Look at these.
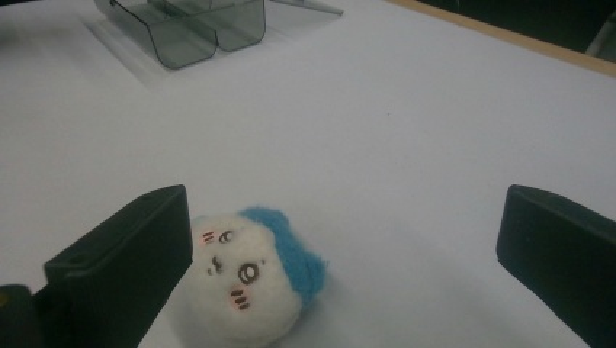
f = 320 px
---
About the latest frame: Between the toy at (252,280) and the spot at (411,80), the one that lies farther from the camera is the spot at (411,80).
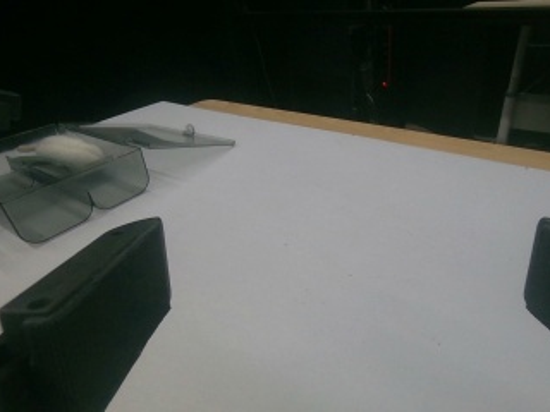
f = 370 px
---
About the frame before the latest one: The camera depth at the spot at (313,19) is 40.9 cm.
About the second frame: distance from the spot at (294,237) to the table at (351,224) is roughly 4.8 cm
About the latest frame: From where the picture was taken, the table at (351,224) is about 30.2 cm away.
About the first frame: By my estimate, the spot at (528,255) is 8.0 cm from the camera.
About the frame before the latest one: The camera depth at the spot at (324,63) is 32.2 cm.
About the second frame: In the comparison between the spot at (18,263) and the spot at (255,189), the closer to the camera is the spot at (18,263).
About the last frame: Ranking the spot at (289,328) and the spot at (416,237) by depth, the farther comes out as the spot at (416,237).
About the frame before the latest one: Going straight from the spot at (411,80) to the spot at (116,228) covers 29.0 cm.
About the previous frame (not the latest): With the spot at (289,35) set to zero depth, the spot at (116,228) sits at -30.2 cm.
